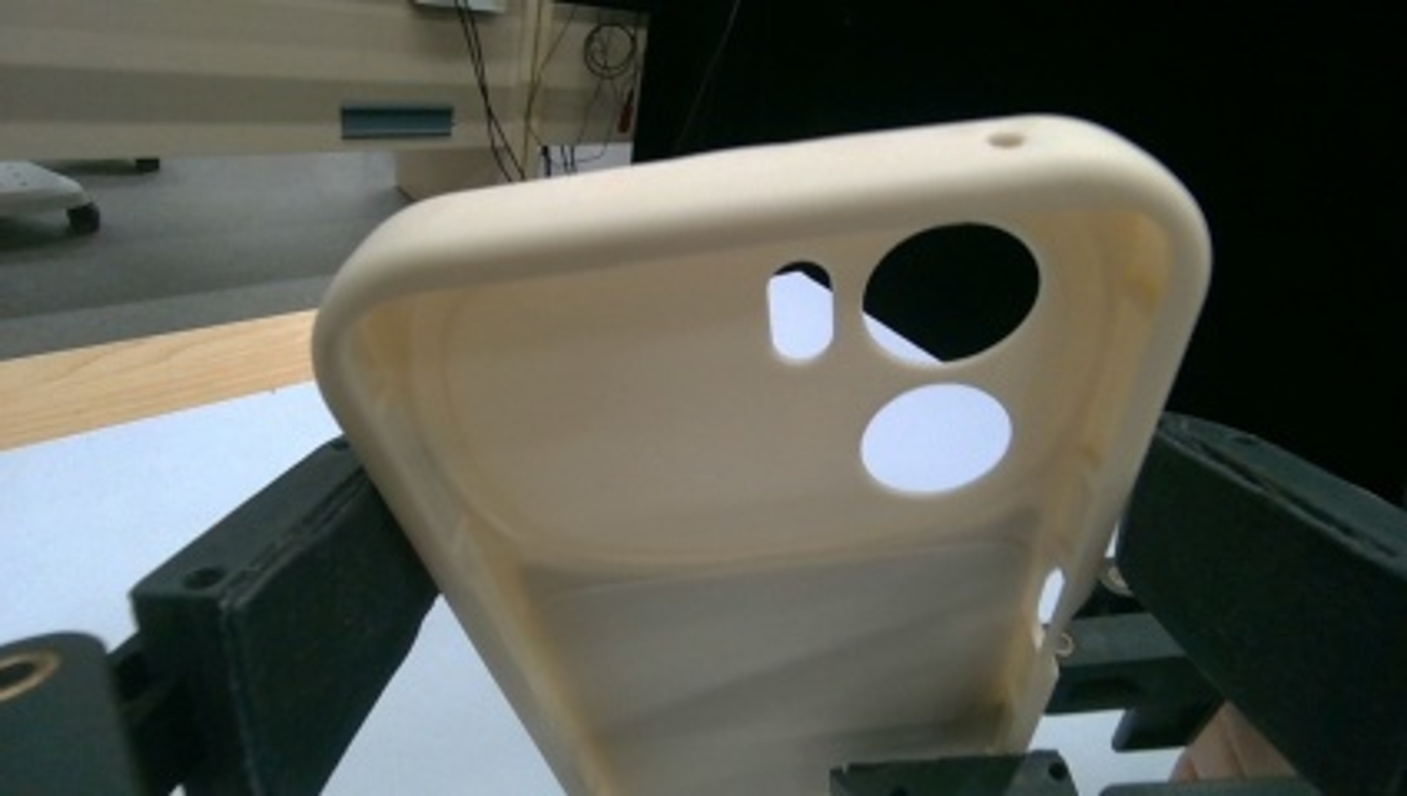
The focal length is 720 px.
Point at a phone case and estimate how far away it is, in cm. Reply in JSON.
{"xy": [698, 465], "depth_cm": 8.3}
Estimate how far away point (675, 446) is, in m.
0.081
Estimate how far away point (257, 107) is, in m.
1.205
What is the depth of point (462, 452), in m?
0.080
